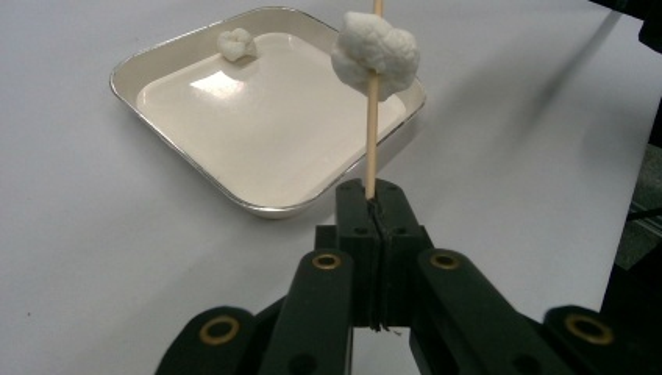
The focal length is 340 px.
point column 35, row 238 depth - 5.8 inches
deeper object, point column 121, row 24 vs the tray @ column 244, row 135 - Point column 121, row 24
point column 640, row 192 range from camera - 45.9 inches
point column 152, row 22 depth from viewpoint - 10.3 inches
